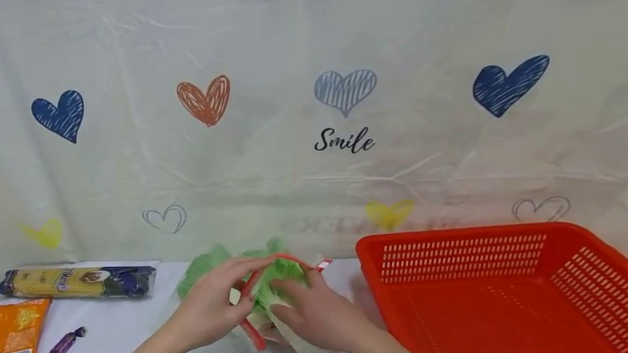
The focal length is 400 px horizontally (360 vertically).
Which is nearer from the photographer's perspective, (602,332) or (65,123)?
(65,123)

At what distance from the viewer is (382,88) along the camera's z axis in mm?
589

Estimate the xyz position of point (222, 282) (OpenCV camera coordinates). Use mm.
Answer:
(-93, 121, 395)

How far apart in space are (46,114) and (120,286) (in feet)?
1.072

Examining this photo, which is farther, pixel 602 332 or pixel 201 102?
pixel 602 332

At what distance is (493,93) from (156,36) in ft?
1.473

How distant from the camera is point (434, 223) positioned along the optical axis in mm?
736

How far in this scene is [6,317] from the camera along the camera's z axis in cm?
54.3

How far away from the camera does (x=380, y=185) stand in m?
0.684

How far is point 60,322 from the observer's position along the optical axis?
0.559 m

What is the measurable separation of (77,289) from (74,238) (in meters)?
0.111

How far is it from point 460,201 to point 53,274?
71.2cm

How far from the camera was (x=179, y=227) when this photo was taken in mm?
692

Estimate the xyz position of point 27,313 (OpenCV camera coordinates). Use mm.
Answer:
(-467, 248, 554)

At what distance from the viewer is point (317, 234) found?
2.415 feet

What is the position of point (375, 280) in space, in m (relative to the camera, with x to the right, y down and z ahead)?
(0.083, 0.160, 0.564)

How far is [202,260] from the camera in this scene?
62.8 centimetres

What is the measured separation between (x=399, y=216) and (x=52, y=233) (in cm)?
61.8

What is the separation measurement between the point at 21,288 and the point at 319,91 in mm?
615

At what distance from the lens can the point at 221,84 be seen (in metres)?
0.559
